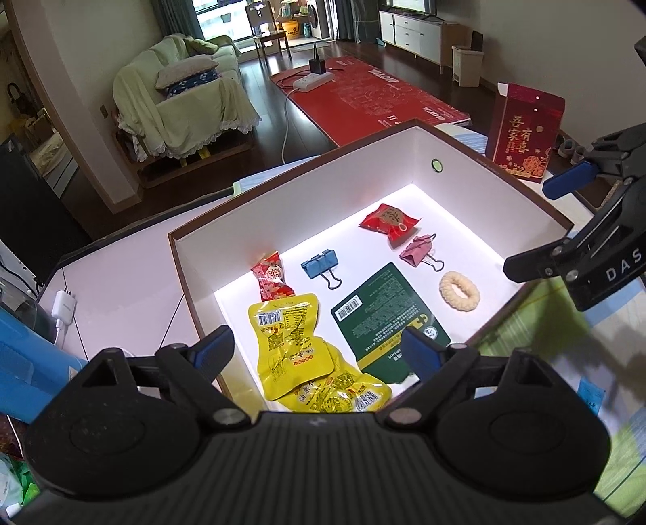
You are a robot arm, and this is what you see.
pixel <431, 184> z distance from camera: 40.4 cm
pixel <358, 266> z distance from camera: 36.8 cm
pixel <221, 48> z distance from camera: 307.2 cm
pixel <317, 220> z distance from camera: 38.9 cm
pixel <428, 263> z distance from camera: 35.6 cm
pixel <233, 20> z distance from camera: 338.6 cm
